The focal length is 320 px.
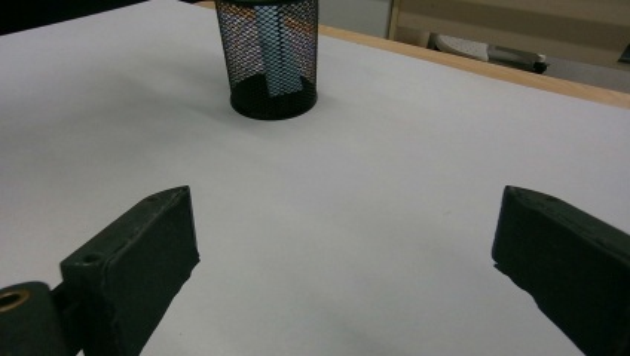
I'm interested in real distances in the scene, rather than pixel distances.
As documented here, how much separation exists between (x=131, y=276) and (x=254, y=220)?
0.443ft

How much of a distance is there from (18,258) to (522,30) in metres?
1.469

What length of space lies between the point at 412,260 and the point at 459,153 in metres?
0.113

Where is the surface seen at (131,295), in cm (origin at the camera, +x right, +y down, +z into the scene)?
(-3.7, 2.4, 6.5)

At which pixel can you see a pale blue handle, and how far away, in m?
(278,57), 0.250 m

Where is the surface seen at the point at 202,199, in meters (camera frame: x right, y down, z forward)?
(-0.074, 0.015, 0.213)

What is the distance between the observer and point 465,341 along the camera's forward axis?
0.484ft

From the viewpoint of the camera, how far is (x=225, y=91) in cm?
32.4

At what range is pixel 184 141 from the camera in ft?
0.854

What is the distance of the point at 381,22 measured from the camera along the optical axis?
1.395 m

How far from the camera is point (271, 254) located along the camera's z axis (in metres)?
0.182

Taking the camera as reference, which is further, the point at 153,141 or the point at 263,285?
the point at 153,141

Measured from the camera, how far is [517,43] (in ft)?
3.932

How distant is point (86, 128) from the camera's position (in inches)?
10.76

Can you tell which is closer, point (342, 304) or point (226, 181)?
point (342, 304)

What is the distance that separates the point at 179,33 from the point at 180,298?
1.343ft

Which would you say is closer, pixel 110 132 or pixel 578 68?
pixel 110 132

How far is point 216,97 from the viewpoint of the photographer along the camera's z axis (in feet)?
1.036
